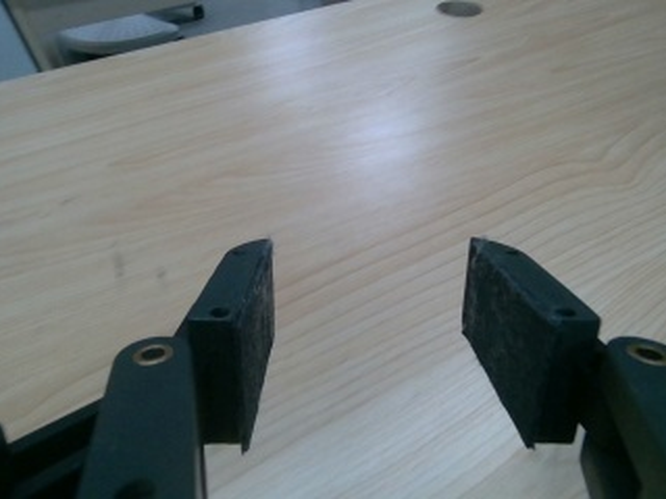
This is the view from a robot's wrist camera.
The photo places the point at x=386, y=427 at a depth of 7 inches.
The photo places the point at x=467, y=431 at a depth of 7 inches.
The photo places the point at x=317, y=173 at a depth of 12 inches.
